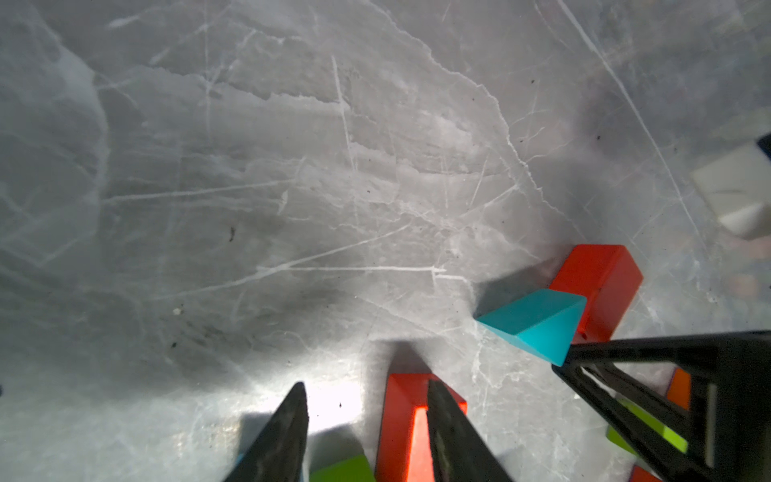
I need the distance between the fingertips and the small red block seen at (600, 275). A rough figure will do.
About 15 centimeters from the small red block seen at (600, 275).

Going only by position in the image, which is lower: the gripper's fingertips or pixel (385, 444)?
Pixel (385, 444) is lower in the image.

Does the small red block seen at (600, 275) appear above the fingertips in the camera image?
Yes.

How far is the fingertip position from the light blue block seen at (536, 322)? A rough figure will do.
Something like 10 centimeters.

